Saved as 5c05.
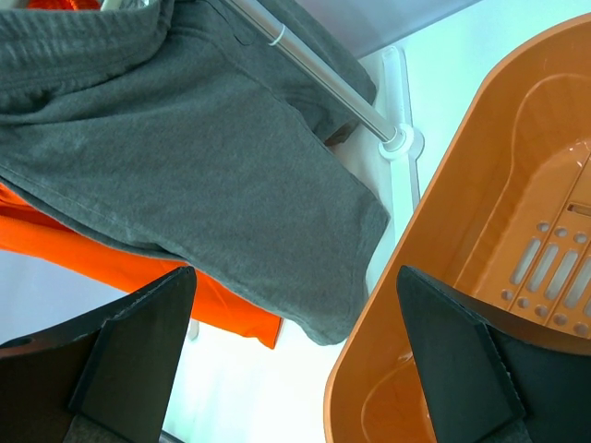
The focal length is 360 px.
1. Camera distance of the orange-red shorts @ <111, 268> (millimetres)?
414 mm
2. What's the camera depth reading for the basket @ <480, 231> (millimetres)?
352 mm
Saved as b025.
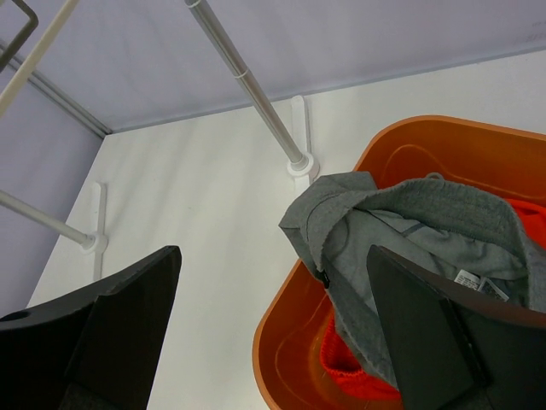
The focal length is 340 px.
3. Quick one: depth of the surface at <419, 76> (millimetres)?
658 mm
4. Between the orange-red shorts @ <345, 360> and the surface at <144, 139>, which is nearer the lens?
the orange-red shorts @ <345, 360>
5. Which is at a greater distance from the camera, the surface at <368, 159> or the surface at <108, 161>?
the surface at <108, 161>
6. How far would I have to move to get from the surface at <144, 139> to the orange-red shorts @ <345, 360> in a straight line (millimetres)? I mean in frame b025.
773 mm
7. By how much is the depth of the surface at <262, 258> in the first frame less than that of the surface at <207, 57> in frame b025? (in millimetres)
372 mm
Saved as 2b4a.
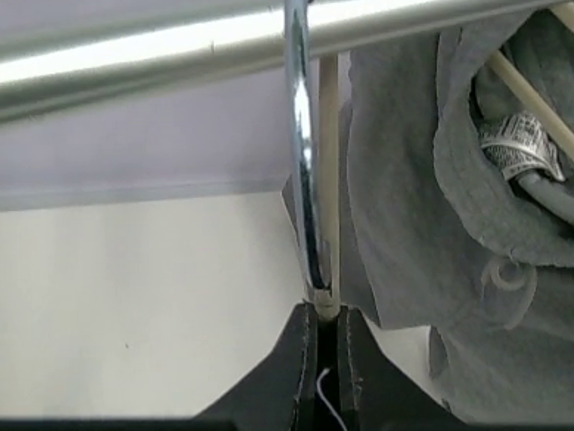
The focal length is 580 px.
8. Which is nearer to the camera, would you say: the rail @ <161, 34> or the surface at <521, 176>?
the rail @ <161, 34>
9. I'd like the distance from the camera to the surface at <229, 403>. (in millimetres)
84 mm
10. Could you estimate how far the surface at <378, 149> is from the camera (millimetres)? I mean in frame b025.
432 mm
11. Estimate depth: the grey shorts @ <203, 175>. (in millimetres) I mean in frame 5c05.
343 mm
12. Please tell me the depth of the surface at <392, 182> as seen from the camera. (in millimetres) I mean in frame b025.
484 mm
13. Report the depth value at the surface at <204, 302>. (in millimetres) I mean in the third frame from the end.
492 mm
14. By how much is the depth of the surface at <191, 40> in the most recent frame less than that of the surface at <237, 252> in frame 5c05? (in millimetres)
192 mm
